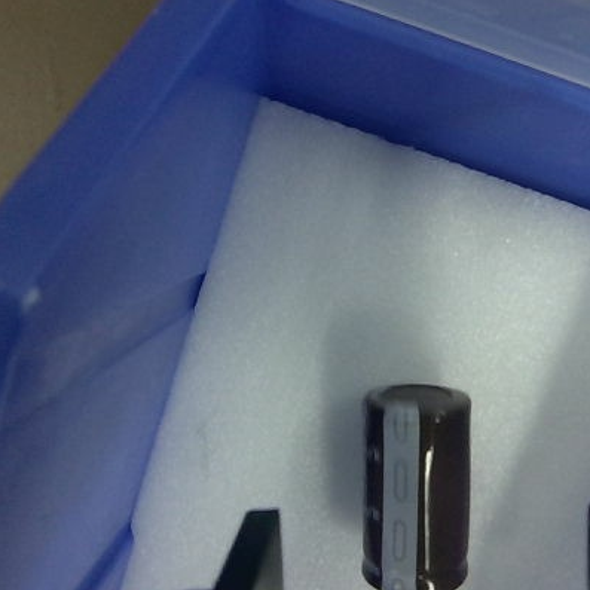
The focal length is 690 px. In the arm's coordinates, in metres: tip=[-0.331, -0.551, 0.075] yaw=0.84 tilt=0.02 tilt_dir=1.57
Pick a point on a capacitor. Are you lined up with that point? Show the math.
Capacitor: pixel (415, 422)
Where the gripper would land: (424, 493)
Error right in the picture ≈ -0.002 m
Error up in the picture ≈ 0.019 m
Picture right, in the arm's axes = (cos(yaw), sin(yaw)) = (cos(0.84), sin(0.84)) = (0.667, 0.745)
Picture up, in the arm's axes = (-sin(yaw), cos(yaw)) = (-0.745, 0.667)
Move = error right · picture right + error up · picture up = -0.002 · (0.667, 0.745) + 0.019 · (-0.745, 0.667) = (-0.015, 0.011) m
New position = tip + move = (-0.331, -0.551) + (-0.015, 0.011) = (-0.346, -0.540) m
Distance to move = √((-0.015)² + 0.011²) = 0.019 m
Lined up (within 0.02 m)? 0.019 < 0.02, so yes
